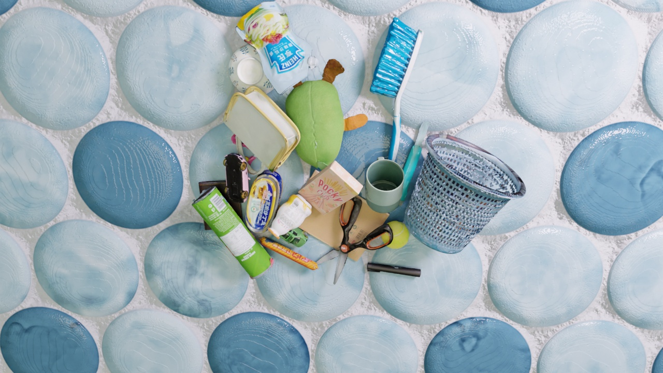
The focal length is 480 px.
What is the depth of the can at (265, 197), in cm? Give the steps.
Opposite edges: (270, 171), (255, 233)
Actual span parallel to the image plane ≈ 14.9 cm
Span in pixels = √((270 - 255)² + (233 - 171)²) = 64 px
Distance from the camera = focal length × actual span / span in pixels = 480 × 14.9 / 64 = 111.8 cm
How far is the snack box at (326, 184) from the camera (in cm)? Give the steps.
Opposite edges: (348, 171), (313, 207)
Actual span parallel to the image plane ≈ 11.1 cm
Span in pixels = √((348 - 313)² + (207 - 171)²) = 50 px
Distance from the camera = focal length × actual span / span in pixels = 480 × 11.1 / 50 = 106.6 cm
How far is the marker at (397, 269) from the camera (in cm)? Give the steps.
Opposite edges: (366, 266), (421, 273)
Actual span parallel to the image plane ≈ 13.4 cm
Span in pixels = √((421 - 366)² + (273 - 266)²) = 55 px
Distance from the camera = focal length × actual span / span in pixels = 480 × 13.4 / 55 = 116.9 cm
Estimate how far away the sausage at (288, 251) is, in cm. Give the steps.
Opposite edges: (259, 239), (318, 267)
Actual span parallel to the image plane ≈ 16.0 cm
Span in pixels = √((318 - 259)² + (267 - 239)²) = 65 px
Distance from the camera = focal length × actual span / span in pixels = 480 × 16.0 / 65 = 118.2 cm
